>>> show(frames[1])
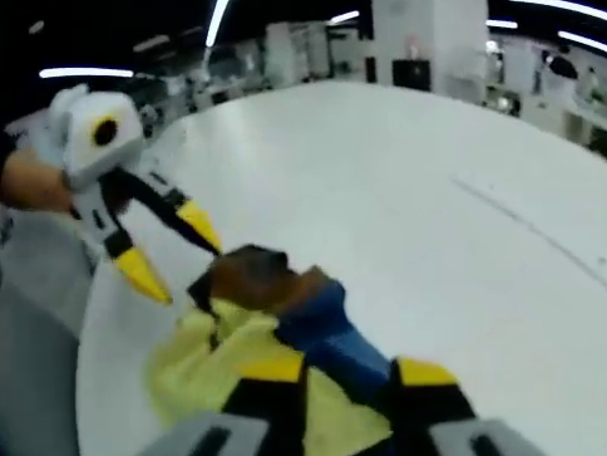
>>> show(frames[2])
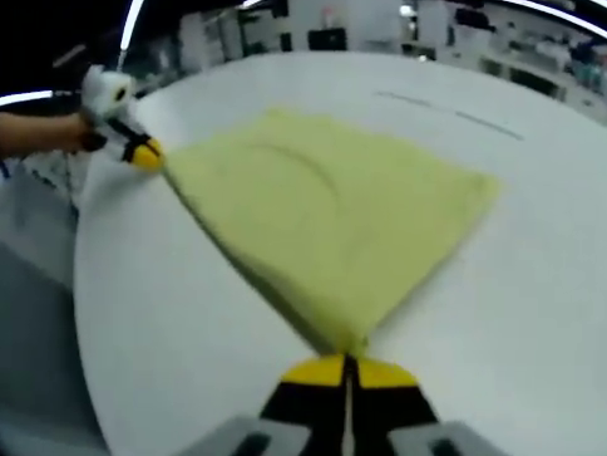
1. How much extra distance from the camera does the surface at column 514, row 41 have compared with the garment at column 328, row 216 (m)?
Approx. 2.601 metres
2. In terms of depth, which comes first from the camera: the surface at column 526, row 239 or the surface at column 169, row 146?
The surface at column 526, row 239
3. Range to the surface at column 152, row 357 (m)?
Approx. 0.139 metres
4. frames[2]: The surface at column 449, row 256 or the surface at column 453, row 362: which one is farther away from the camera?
The surface at column 449, row 256
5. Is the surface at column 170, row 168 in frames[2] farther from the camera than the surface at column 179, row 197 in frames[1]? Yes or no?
Yes
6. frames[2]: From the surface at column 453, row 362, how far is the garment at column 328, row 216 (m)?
Approx. 0.138 metres
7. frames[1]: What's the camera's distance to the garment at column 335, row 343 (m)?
Approx. 0.127 metres
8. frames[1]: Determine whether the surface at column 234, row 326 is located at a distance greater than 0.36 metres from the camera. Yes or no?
No
